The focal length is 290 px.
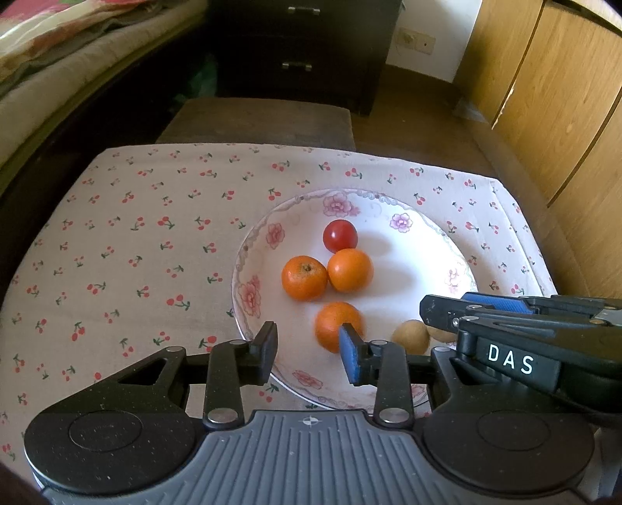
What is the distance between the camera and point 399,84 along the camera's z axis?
3.591 feet

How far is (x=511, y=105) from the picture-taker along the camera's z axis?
0.71 meters

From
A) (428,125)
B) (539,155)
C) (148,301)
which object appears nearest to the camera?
(148,301)

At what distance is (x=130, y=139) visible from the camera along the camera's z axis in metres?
0.41

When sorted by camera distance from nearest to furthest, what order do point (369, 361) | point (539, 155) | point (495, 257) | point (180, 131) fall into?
point (369, 361) < point (495, 257) < point (180, 131) < point (539, 155)

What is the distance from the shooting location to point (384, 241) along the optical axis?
250 mm

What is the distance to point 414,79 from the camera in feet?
3.52

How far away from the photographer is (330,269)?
206mm

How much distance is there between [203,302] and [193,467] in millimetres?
176

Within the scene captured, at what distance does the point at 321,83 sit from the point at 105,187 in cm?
78.9

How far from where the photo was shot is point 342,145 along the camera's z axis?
0.36 meters

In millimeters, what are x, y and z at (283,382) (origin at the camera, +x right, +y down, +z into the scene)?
(-15, 67, 151)

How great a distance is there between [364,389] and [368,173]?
9.07 inches

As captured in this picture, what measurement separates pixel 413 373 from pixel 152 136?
61.4cm

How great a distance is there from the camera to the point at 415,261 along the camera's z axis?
0.24 metres

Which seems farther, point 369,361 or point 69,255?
point 69,255

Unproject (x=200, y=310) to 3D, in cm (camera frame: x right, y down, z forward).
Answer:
(-8.2, 3.6, 20.4)

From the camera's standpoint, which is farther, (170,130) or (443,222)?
(170,130)

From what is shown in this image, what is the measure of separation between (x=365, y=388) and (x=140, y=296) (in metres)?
0.18

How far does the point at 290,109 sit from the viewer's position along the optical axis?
0.41 metres

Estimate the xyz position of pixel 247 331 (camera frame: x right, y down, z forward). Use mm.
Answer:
(-37, 41, 168)

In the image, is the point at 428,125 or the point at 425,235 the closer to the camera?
the point at 425,235

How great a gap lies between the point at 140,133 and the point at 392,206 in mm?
478
